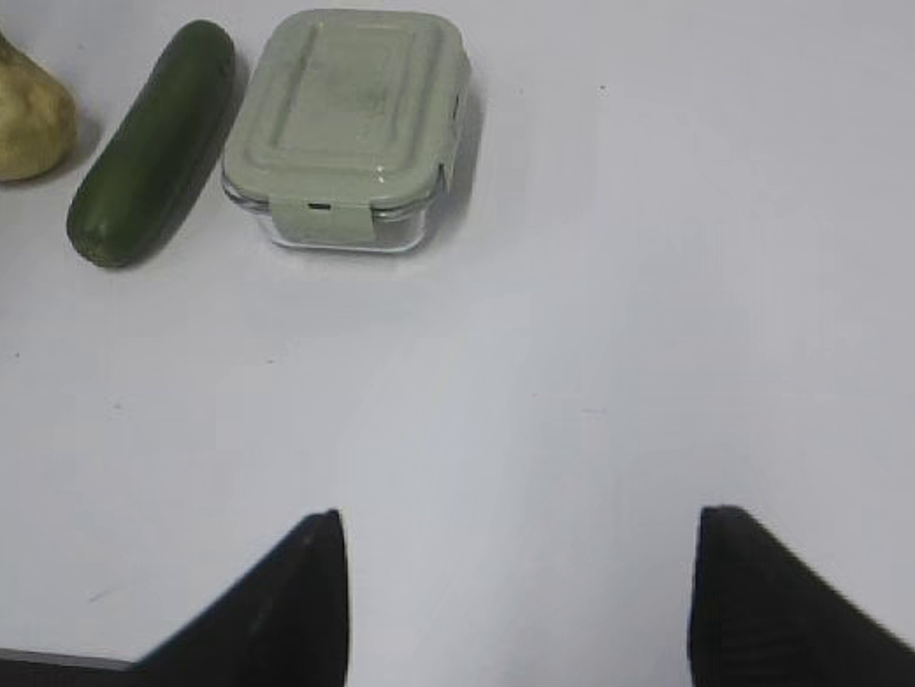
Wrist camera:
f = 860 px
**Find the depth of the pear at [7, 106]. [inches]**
16.9

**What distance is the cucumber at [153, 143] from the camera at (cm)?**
42.4

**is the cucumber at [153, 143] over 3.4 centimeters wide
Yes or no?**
Yes

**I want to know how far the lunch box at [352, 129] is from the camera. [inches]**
15.5

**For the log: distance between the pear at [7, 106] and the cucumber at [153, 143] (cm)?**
7.7

